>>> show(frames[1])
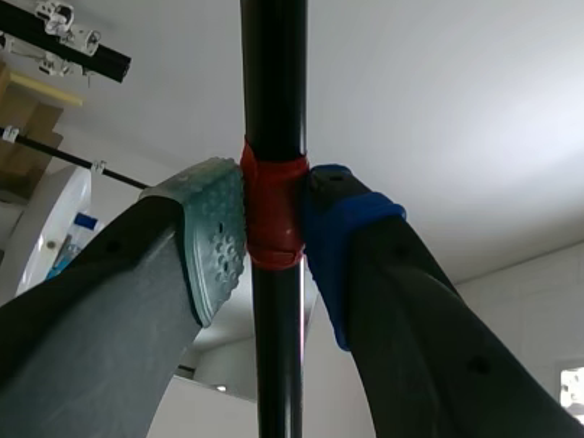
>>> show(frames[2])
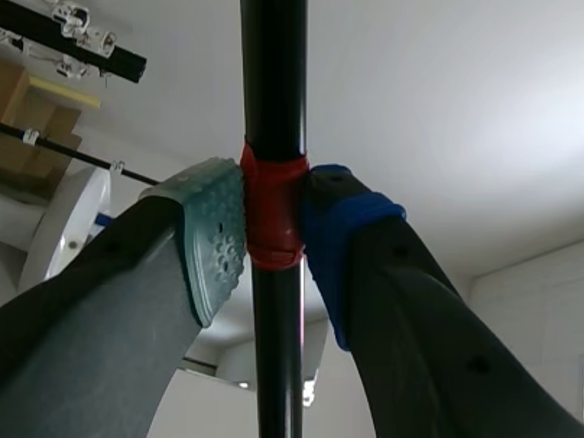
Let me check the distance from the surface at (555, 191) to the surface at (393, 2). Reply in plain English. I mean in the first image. Measured point to point, the surface at (555, 191) and the surface at (393, 2) are 1.00 m apart.
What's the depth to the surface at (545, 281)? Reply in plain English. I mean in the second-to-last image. The range from the camera to the surface at (545, 281) is 2.36 m.
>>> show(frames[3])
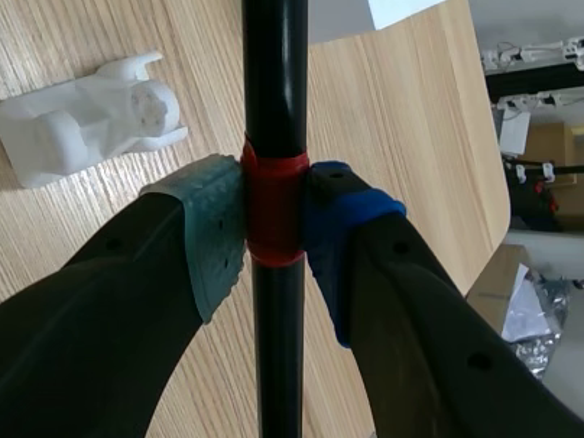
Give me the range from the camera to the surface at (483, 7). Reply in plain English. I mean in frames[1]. The camera's distance to the surface at (483, 7) comes out to 1.34 m.
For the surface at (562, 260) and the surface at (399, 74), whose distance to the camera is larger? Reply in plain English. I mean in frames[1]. Looking at the surface at (562, 260) and the surface at (399, 74), the one further back is the surface at (562, 260).
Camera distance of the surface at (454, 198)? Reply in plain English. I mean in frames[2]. The image puts the surface at (454, 198) at a depth of 2.26 m.
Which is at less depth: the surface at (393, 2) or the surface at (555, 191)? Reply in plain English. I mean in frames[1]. Weighing the surface at (393, 2) against the surface at (555, 191) for camera distance, the nearer is the surface at (393, 2).
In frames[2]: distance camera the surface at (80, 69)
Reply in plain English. The surface at (80, 69) is at a depth of 1.84 m.
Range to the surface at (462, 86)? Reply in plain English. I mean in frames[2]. The surface at (462, 86) has a depth from the camera of 1.64 m.
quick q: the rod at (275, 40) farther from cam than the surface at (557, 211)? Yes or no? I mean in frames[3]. no
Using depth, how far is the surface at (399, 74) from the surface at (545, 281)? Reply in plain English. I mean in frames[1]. The real-world distance between the surface at (399, 74) and the surface at (545, 281) is approximately 1.26 m.
